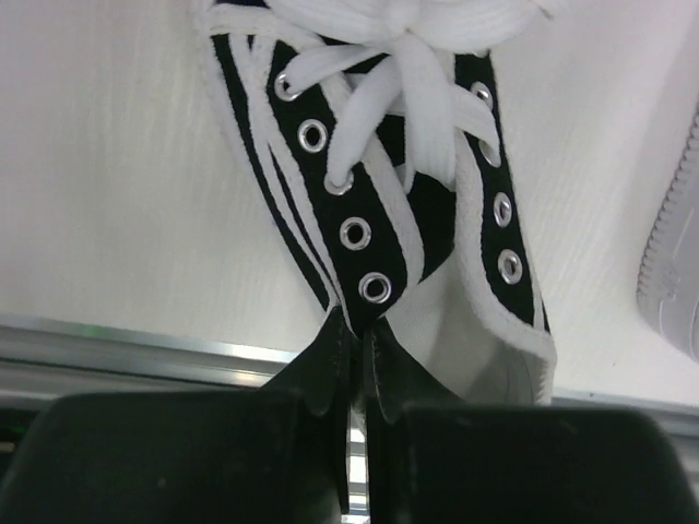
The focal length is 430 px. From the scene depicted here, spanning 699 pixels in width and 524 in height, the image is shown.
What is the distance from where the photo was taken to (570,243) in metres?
0.204

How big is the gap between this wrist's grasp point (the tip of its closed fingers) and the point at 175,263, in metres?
0.086

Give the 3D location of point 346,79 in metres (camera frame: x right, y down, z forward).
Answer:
(-0.002, -0.048, 0.110)

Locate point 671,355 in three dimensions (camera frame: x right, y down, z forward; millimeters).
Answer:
(181, 53, 241)

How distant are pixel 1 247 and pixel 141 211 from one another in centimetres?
5.7

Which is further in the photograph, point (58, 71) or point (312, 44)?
point (58, 71)

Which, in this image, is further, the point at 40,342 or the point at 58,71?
the point at 40,342

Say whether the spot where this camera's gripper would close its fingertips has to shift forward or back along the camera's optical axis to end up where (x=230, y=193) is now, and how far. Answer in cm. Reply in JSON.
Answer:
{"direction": "forward", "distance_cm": 2.4}

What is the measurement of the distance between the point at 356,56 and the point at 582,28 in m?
0.115

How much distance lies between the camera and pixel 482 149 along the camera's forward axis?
0.349 ft

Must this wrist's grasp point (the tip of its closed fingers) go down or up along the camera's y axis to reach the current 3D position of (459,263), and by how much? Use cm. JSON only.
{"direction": "up", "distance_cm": 1.9}

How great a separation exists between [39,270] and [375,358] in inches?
6.20

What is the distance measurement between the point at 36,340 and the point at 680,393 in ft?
1.140

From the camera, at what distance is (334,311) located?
0.426 feet

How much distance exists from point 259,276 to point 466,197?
113 mm

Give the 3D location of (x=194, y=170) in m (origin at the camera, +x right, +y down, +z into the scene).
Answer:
(-0.063, -0.036, 0.167)

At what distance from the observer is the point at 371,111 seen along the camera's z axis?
10.6cm

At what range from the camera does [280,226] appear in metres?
0.143

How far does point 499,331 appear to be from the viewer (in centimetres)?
10.9

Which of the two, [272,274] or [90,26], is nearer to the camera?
[90,26]

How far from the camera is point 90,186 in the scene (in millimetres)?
164

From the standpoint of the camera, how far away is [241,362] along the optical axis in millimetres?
205

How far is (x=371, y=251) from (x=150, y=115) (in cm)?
10.5

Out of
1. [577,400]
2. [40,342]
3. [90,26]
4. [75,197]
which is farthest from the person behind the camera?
[40,342]

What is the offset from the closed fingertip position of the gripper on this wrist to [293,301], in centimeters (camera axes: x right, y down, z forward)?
(-2.9, -0.1, 4.6)

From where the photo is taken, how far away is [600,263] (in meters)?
0.210

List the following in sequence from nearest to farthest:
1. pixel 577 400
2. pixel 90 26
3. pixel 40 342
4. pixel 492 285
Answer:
pixel 577 400 → pixel 492 285 → pixel 90 26 → pixel 40 342
